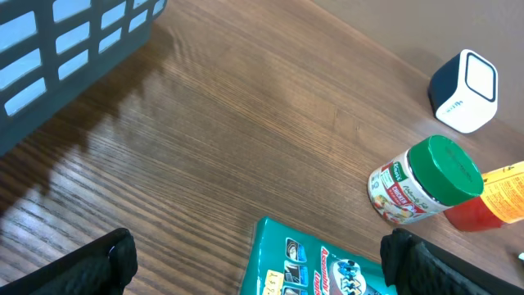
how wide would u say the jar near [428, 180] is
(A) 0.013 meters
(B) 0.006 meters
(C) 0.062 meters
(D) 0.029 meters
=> C
